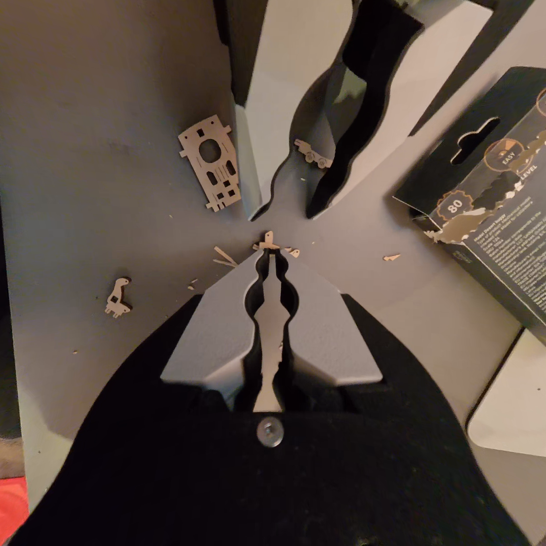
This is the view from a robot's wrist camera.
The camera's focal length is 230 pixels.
### Looking at this photo, what's the depth of the spot at 292,277? A rough figure will do.
11 cm

### Tell me the distance from the viewpoint to the spot at 465,298. A rough figure will do.
18 cm

### In terms of distance from the camera, does the spot at 64,441 exceed the spot at 503,200?
Yes

### Determine whether the spot at 142,234 is positioned at a distance of less than 25 cm from the camera.
Yes

### Work out how far the spot at 380,51 is from the camera's viewpoint. A rough figure will do.
8 cm

